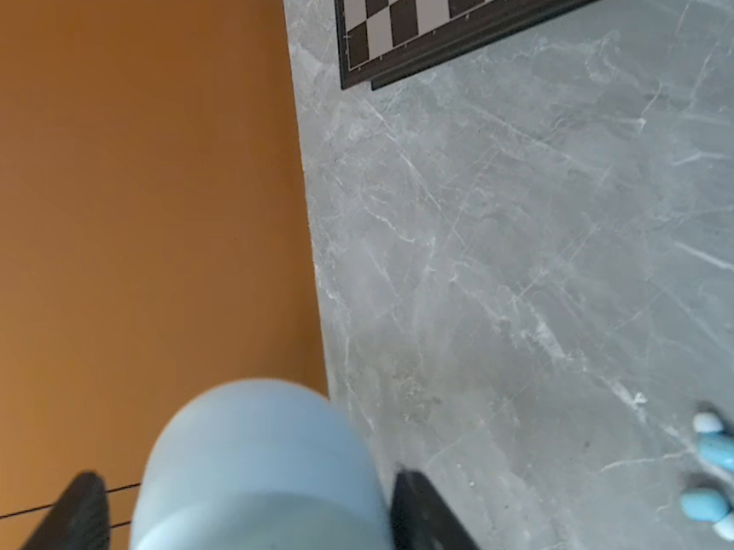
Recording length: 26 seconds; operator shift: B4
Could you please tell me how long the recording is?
26 seconds
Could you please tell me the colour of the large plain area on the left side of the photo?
Orange-brown
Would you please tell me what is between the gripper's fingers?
A rounded, light blue object
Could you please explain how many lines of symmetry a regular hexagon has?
A regular hexagon has six lines of symmetry.
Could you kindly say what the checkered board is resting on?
The checkered board is on a grey marbled surface.
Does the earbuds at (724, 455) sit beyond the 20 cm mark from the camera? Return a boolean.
true
